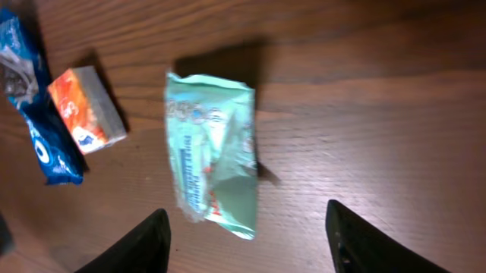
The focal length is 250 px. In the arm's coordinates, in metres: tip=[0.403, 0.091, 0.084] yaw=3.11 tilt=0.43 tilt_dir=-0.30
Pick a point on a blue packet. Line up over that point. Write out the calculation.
Blue packet: pixel (24, 74)
Where the gripper would land: (295, 146)
Gap right in the picture ~ -0.270 m
Gap up in the picture ~ 0.044 m
Picture right, in the arm's axes = (cos(yaw), sin(yaw)) = (cos(3.11), sin(3.11)) = (-1.000, 0.032)
Picture up, in the arm's axes = (-sin(yaw), cos(yaw)) = (-0.032, -1.000)
Move = gap right * picture right + gap up * picture up = -0.270 * (-1.000, 0.032) + 0.044 * (-0.032, -1.000) = (0.269, -0.053) m
Target = tip + move = (0.403, 0.091) + (0.269, -0.053) = (0.672, 0.038) m
Length of the move = sqrt(0.269**2 + (-0.053)**2) = 0.274 m
Lined up before moving (within 0.02 m)? 0.274 >= 0.02, so no
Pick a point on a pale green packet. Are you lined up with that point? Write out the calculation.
Pale green packet: pixel (209, 101)
Where the gripper would land: (295, 146)
Gap right in the picture ~ -0.047 m
Gap up in the picture ~ 0.035 m
Picture right, in the arm's axes = (cos(yaw), sin(yaw)) = (cos(3.11), sin(3.11)) = (-1.000, 0.032)
Picture up, in the arm's axes = (-sin(yaw), cos(yaw)) = (-0.032, -1.000)
Move = gap right * picture right + gap up * picture up = -0.047 * (-1.000, 0.032) + 0.035 * (-0.032, -1.000) = (0.046, -0.037) m
Target = tip + move = (0.403, 0.091) + (0.046, -0.037) = (0.449, 0.054) m
Length of the move = sqrt(0.046**2 + (-0.037)**2) = 0.059 m
Lined up (within 0.02 m)? 0.059 >= 0.02, so no
